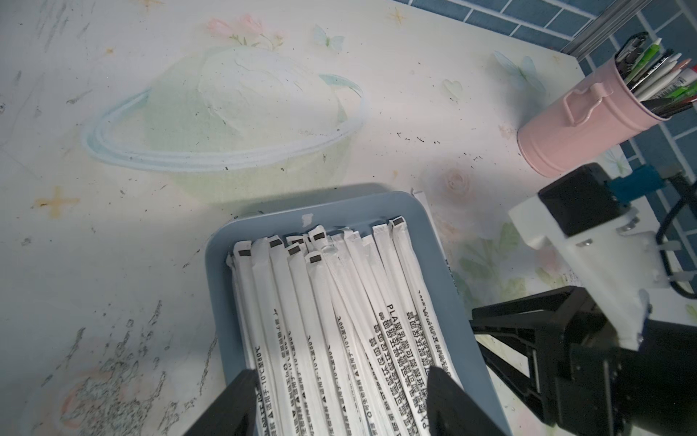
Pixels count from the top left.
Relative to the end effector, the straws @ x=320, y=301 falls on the left.
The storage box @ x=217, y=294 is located 12.3 cm from the end effector's fingertips.
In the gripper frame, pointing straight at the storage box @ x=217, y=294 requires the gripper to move down.
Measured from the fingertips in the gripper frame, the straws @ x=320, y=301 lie 1.6 cm left, 4.9 cm down and 9.2 cm forward.
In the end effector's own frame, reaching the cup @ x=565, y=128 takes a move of 28.9 cm right, 5.9 cm up and 27.4 cm forward.
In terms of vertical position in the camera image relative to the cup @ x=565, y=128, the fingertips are further down.
